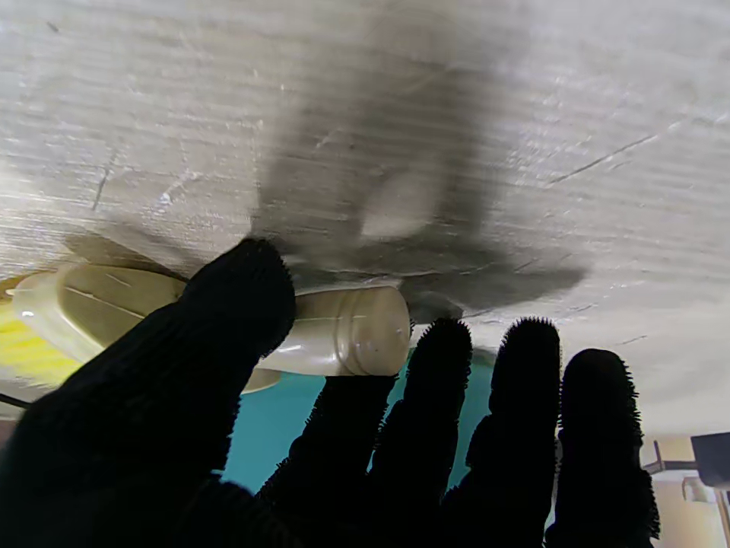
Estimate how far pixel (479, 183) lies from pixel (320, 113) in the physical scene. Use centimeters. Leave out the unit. 3.5
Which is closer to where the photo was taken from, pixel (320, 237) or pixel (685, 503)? pixel (320, 237)
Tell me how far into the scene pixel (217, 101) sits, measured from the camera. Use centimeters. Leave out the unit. 6.7
